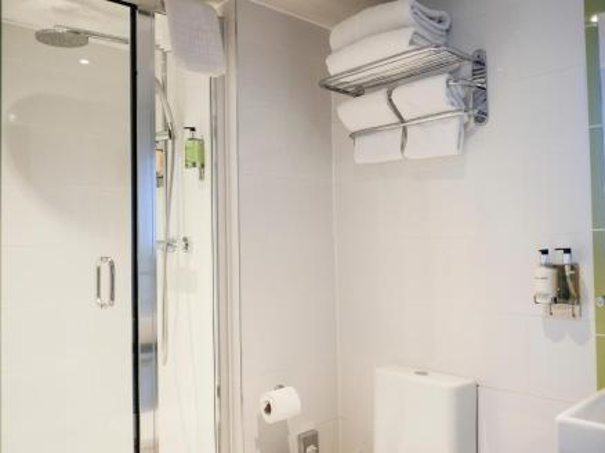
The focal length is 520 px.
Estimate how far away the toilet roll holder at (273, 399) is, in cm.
182.2
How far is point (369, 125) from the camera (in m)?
1.90
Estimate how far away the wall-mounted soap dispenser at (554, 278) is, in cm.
150.6
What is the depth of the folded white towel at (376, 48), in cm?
169.2
